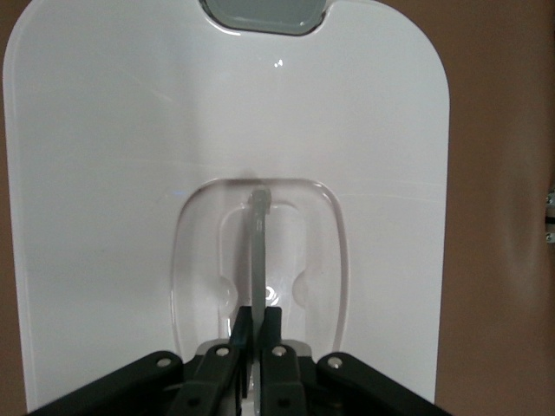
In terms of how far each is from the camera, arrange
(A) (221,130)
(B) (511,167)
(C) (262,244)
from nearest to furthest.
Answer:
(C) (262,244) → (A) (221,130) → (B) (511,167)

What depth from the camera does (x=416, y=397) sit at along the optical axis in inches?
3.69

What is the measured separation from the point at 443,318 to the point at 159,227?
1.551ft

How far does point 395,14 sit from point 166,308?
22.0cm

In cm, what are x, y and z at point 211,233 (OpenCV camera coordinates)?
(-4.0, 1.3, 19.7)

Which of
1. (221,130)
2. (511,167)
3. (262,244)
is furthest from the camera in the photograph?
(511,167)

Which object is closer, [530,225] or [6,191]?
[6,191]

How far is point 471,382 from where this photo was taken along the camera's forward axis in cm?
52.7

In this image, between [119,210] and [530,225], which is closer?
[119,210]

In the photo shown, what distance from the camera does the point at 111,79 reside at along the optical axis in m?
0.179

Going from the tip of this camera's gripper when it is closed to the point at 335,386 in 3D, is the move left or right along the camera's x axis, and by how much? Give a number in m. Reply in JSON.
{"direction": "right", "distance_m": 0.027}

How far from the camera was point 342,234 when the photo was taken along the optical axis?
213 mm

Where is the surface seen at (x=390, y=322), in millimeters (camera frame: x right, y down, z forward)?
(72, 72, 218)

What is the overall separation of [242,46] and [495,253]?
20.04 inches

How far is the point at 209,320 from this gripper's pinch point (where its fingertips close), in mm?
45

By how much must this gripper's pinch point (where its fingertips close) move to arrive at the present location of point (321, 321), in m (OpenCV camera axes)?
(0.036, 0.008, 0.048)

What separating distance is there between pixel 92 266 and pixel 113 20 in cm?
13.1

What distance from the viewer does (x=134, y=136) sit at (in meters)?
0.186

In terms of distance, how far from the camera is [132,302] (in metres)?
0.189

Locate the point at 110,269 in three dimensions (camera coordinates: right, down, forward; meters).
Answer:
(-0.094, 0.032, 0.185)

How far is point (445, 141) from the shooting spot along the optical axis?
0.208 metres

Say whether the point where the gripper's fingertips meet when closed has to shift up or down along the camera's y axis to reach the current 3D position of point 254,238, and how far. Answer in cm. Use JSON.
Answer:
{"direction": "up", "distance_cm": 4.8}

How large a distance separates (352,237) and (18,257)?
0.185 meters

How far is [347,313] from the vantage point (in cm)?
21.5

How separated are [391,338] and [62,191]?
0.213 m

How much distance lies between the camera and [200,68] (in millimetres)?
190
